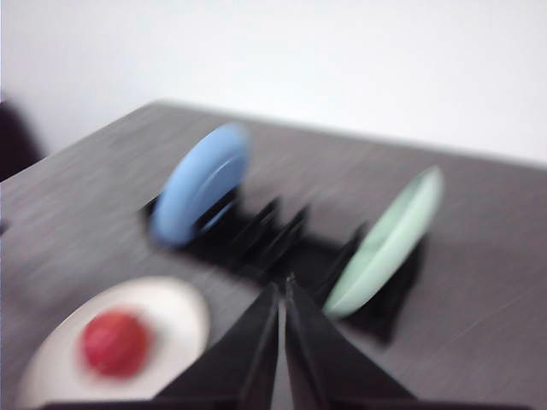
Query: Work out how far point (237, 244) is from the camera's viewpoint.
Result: It's about 547 millimeters away.
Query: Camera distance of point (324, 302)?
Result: About 504 millimeters.
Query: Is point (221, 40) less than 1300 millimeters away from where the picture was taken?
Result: Yes
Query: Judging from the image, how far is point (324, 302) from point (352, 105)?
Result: The distance is about 504 millimeters.
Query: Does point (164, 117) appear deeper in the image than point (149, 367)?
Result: Yes
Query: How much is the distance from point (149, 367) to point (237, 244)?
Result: Straight line: 187 millimeters.
